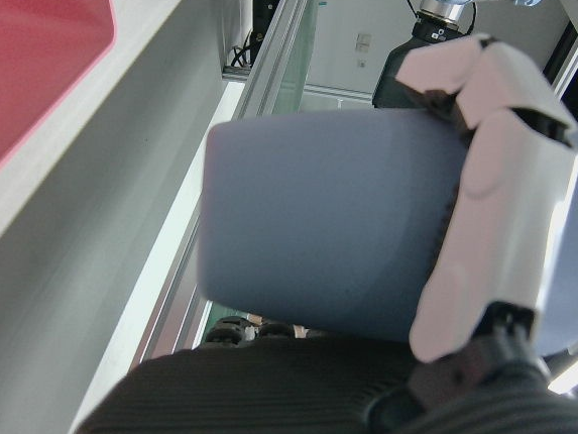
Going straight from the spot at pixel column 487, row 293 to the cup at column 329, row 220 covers 0.042 m.
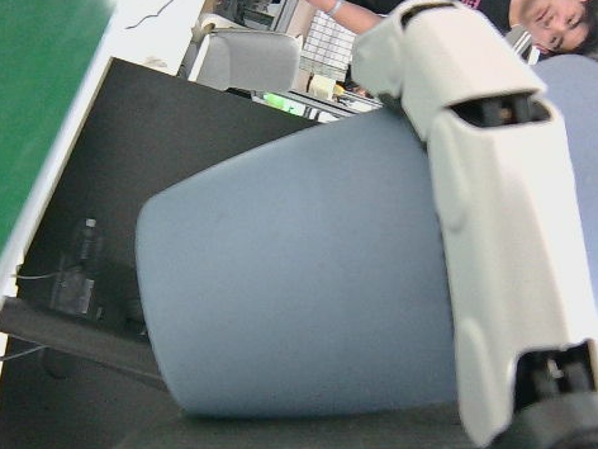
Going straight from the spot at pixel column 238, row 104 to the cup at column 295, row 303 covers 0.519 m.
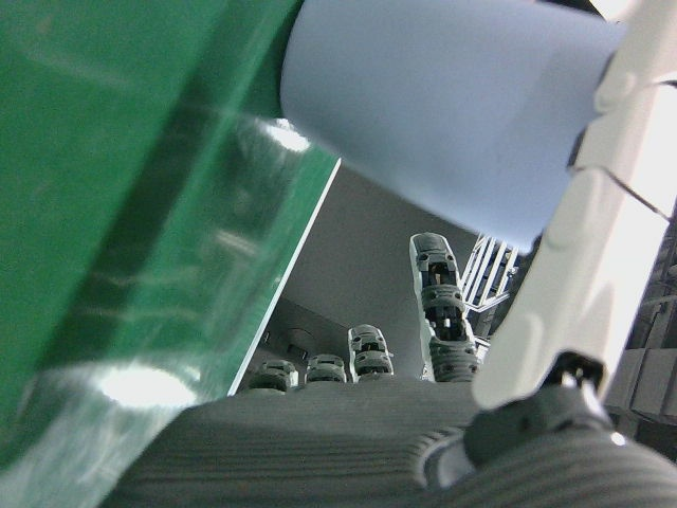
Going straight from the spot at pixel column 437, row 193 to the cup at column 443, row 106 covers 0.023 m.
